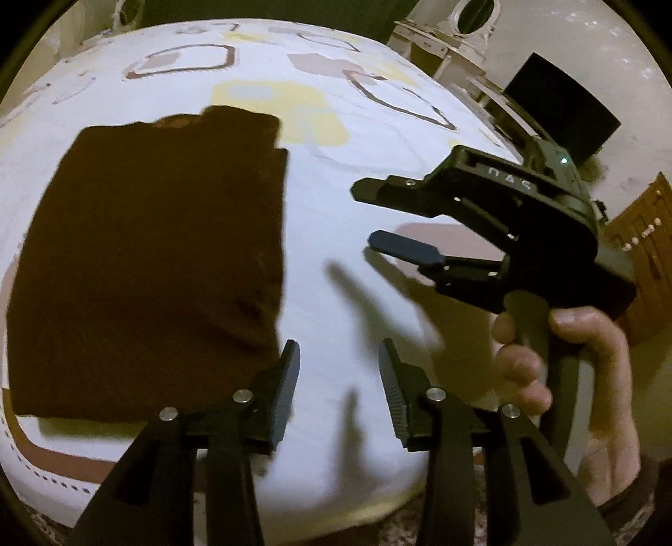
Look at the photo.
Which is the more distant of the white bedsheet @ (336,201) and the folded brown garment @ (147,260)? the white bedsheet
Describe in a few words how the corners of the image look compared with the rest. Dark, rounded vignetting
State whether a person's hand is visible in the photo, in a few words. Yes, on the right
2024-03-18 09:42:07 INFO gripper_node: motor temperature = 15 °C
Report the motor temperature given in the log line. 15 °C
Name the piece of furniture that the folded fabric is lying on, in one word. Bed
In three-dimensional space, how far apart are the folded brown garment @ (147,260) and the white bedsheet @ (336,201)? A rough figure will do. 162 millimeters
